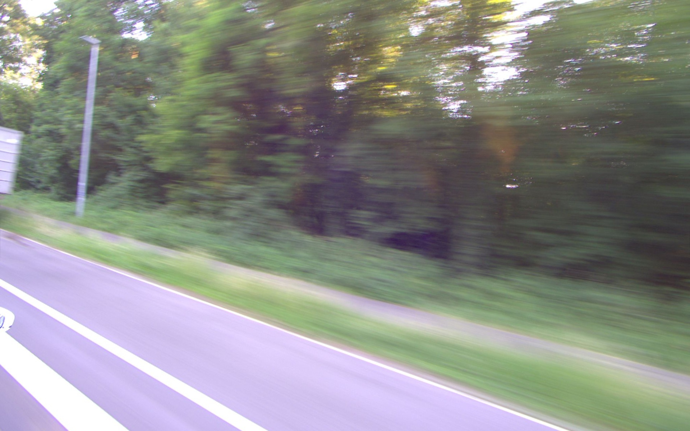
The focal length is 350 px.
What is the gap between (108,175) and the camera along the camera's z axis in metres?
21.7

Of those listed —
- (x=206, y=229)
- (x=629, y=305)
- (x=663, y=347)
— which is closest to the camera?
(x=663, y=347)

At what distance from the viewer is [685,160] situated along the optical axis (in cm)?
736

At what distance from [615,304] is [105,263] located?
1126 cm

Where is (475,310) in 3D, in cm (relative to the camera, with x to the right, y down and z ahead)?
(295, 188, 811)

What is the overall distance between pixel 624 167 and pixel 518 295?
468 centimetres

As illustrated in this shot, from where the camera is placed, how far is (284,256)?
441 inches

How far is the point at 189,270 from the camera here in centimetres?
703

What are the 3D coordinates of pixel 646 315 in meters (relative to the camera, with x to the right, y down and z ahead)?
(6.61, 1.91, 7.81)

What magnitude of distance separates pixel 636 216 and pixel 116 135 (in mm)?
23933

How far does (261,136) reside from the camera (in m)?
15.4

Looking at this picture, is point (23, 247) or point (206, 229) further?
point (206, 229)

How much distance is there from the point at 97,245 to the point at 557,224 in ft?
40.5

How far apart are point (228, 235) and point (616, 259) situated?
36.8 feet

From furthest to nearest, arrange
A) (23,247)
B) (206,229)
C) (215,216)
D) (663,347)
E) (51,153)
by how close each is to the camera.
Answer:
(51,153), (215,216), (206,229), (23,247), (663,347)

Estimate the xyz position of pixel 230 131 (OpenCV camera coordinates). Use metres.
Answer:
(-4.03, -3.14, 12.37)

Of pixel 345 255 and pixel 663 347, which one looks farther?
pixel 345 255

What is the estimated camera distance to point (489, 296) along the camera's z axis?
27.8ft

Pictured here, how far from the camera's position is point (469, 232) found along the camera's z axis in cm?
1044

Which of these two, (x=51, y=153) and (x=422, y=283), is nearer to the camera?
(x=422, y=283)

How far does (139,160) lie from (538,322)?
18879mm

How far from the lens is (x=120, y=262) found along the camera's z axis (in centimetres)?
806

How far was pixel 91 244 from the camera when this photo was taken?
29.9 ft
